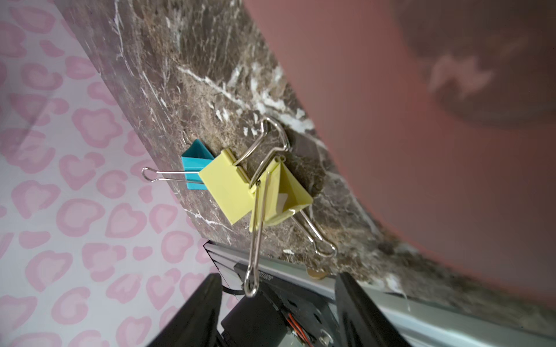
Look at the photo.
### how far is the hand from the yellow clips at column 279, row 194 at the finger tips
approx. 4.2 cm

